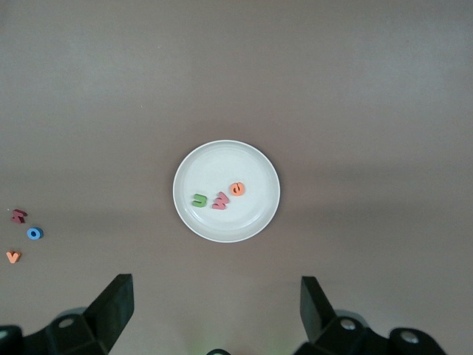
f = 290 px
Q1. how far r the fingers from the beige plate @ 222,159
Report lengths in m.
A1. 0.382

